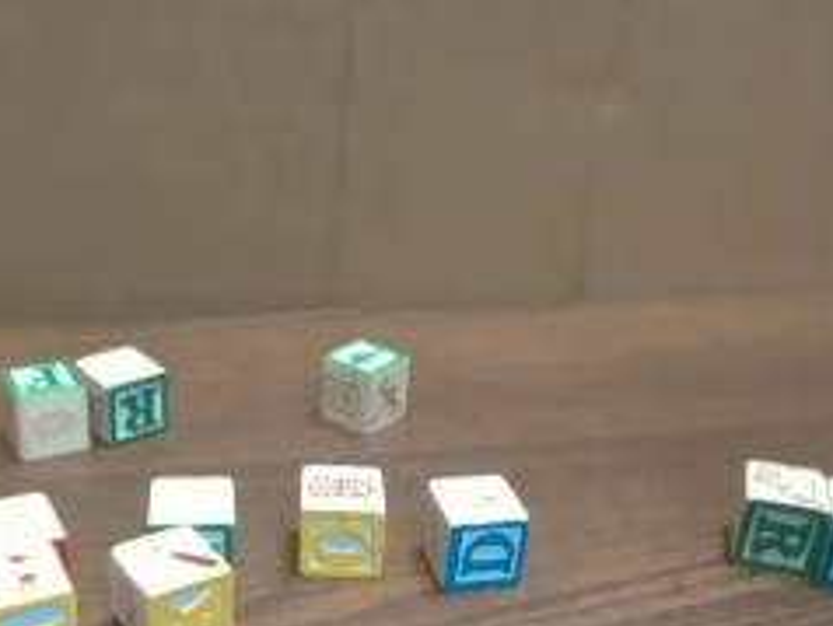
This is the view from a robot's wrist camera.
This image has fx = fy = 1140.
From this view, does the numbered cube @ 470,519 appear wider than 15 mm?
[A] Yes
[B] No

[A] Yes

To get the pale cube @ 341,491 over to the numbered cube @ 470,519, would it have to go right or left in the image?
[A] right
[B] left

[A] right

